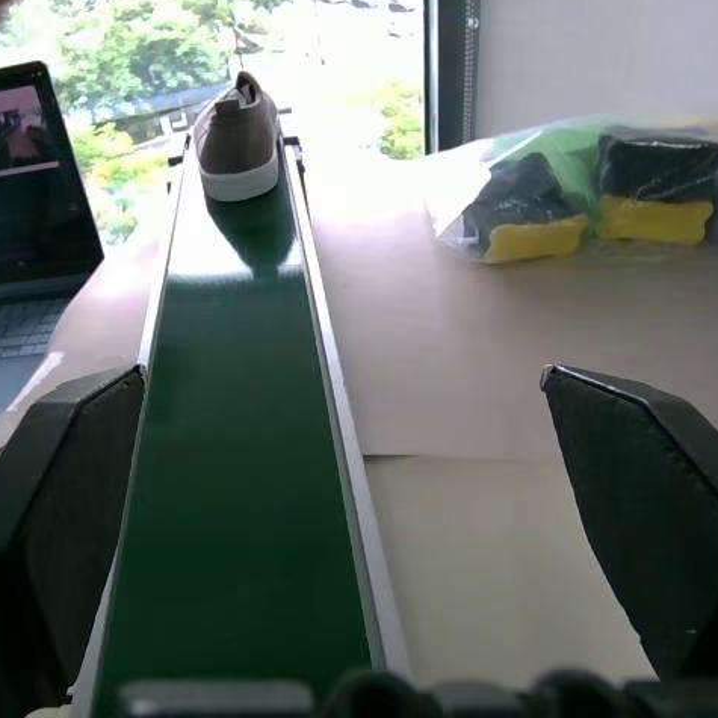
Before I do anything, I need to know how wide the shoe located at (239,136) is. Report lengths in cm. Answer in a sentence.
It measures about 5.8cm.
Estimate the distance between the camera and the shoe located at (239,136). Report lengths in cm. Answer in a sentence.
The depth is 37.5cm.
